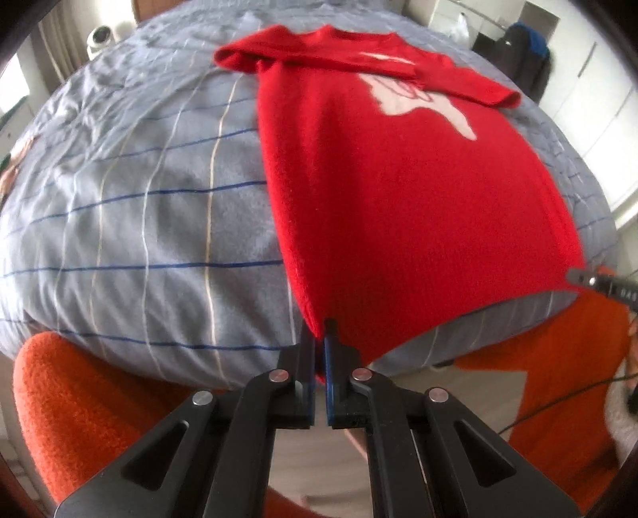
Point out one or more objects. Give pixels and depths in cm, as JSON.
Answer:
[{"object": "striped bedcover", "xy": [139, 207], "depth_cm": 13.7}]

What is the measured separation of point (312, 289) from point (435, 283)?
72 millimetres

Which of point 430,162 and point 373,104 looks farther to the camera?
point 373,104

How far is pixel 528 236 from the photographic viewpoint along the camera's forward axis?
0.471 feet

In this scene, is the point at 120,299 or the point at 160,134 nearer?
the point at 120,299

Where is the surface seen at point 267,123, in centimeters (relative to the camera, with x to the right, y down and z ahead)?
(-3.4, -9.6, 14.6)

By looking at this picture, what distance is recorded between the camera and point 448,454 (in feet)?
0.133

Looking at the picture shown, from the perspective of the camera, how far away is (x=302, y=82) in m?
0.187

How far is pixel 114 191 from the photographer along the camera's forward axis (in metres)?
0.138

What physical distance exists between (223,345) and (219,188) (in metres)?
0.101

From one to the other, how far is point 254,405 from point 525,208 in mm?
235

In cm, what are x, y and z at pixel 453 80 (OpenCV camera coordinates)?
(20.6, -27.8, 25.2)

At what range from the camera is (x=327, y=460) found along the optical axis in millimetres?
596

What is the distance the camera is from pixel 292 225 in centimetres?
12.0

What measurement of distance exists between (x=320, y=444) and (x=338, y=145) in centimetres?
78.9

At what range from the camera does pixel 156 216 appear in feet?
0.451

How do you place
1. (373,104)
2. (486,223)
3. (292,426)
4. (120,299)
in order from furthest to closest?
(373,104), (486,223), (120,299), (292,426)

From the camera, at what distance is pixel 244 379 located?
5.78 inches
